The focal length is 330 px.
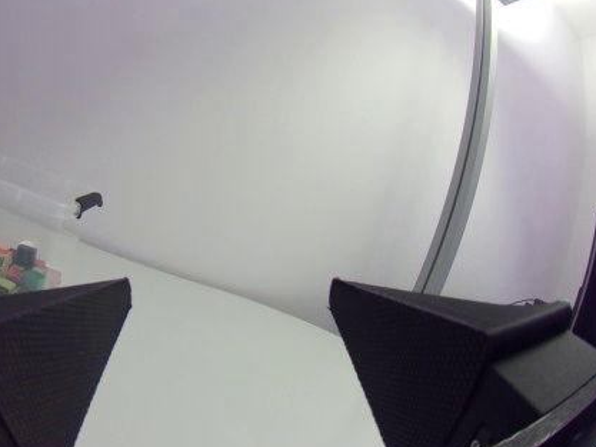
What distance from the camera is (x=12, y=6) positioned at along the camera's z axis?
48.8 centimetres

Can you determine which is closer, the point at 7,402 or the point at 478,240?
the point at 7,402

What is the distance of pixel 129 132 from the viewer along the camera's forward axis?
684mm

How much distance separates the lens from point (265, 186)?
80.5 cm

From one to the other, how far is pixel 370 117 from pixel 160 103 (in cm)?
55.9

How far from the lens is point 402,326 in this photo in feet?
0.23

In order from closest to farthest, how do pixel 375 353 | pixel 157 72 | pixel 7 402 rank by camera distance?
pixel 7 402
pixel 375 353
pixel 157 72

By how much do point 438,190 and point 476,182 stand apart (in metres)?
0.29

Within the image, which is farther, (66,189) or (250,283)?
(250,283)

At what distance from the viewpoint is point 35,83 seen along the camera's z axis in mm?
576

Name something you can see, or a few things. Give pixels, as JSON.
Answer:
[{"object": "container", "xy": [5, 179]}]

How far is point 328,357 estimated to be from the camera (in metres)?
0.63

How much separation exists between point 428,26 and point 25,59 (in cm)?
122.9

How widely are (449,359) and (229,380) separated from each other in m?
0.44

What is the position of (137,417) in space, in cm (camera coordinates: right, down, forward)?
(-15.8, 21.4, 27.2)

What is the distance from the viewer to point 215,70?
28.25 inches

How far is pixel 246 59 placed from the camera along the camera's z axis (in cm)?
73.5

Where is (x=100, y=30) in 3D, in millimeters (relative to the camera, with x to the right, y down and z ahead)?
(-480, -495, 605)
